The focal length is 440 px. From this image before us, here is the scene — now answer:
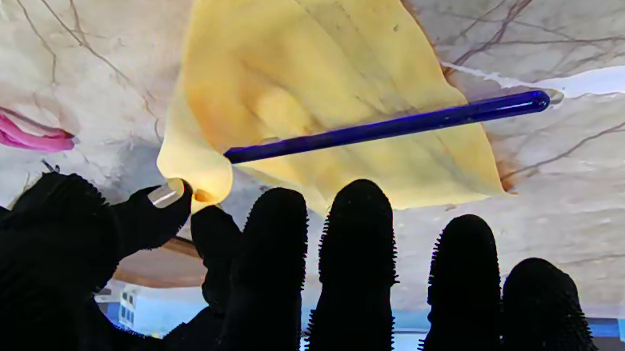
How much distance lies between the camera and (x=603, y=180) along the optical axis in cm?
17.6

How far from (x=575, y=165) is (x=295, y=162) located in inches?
4.57

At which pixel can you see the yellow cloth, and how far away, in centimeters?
[309, 45], 13.8 centimeters

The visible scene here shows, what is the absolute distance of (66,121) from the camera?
0.710ft

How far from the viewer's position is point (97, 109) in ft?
0.659

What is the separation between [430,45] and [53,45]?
5.11 inches

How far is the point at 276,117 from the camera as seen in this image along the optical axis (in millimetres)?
174

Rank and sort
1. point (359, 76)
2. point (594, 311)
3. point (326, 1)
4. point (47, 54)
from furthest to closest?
1. point (594, 311)
2. point (47, 54)
3. point (359, 76)
4. point (326, 1)

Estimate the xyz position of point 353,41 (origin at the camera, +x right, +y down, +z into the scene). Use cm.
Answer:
(1.2, -3.8, 13.3)

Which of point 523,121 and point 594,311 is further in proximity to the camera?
point 594,311

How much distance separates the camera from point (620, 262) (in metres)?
0.260

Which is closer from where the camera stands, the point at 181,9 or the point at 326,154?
the point at 181,9

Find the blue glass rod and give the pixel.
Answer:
[389,126]

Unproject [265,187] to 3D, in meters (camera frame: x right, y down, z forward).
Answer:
(-0.026, 0.008, 0.249)

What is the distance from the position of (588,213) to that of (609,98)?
96mm

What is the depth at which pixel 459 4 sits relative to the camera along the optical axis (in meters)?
0.115

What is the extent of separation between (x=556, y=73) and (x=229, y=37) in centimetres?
9.8

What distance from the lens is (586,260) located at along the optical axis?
268mm

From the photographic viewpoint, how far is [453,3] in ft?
0.377
